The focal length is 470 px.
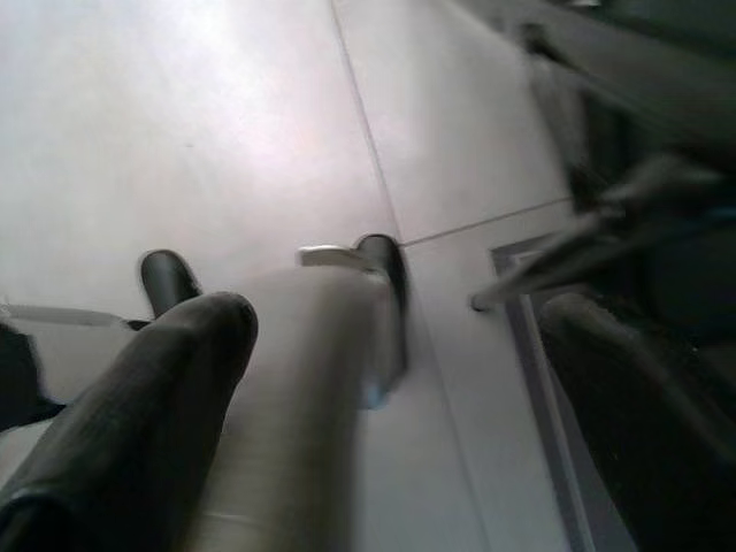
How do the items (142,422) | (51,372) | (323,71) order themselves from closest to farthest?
1. (142,422)
2. (51,372)
3. (323,71)

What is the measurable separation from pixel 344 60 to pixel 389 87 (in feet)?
0.226

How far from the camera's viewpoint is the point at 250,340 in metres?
0.103

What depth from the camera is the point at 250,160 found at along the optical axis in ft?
2.063

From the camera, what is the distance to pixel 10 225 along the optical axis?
26.52 inches

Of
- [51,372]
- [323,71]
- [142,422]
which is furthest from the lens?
[323,71]

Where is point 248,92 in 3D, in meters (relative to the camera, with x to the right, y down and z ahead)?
(-0.159, -0.238, 0.619)

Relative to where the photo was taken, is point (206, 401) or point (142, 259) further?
point (142, 259)

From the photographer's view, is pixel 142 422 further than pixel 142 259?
No

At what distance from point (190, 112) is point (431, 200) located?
0.348 m

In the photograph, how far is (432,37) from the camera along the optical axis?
0.587 metres

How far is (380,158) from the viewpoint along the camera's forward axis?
2.013 ft

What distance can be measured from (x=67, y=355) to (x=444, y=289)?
43.6 centimetres

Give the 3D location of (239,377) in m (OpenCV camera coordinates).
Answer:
(-0.027, 0.022, 0.098)

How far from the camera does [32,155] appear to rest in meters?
0.657

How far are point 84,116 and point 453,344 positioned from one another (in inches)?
23.62

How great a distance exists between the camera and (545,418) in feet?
2.076

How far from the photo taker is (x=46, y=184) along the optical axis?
2.165 feet

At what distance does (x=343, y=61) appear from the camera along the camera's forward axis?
0.604m

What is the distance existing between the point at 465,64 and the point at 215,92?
13.03 inches

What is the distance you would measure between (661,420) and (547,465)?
66.2 cm

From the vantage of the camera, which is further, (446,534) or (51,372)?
(446,534)

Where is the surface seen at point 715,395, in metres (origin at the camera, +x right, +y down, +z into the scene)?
(0.046, 0.016, 0.061)
